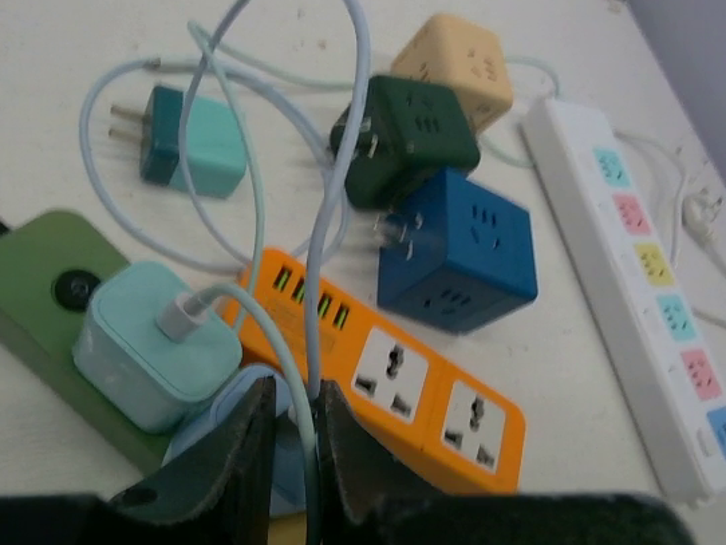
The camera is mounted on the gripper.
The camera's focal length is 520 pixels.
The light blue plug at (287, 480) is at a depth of 15 centimeters.
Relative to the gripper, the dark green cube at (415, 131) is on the right.
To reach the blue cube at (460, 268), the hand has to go right.
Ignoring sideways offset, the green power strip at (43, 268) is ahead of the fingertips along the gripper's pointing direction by 5 centimeters.
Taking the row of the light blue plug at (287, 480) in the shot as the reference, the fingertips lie above it.
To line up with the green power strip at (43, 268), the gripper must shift left.
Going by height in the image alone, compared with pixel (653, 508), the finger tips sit higher.
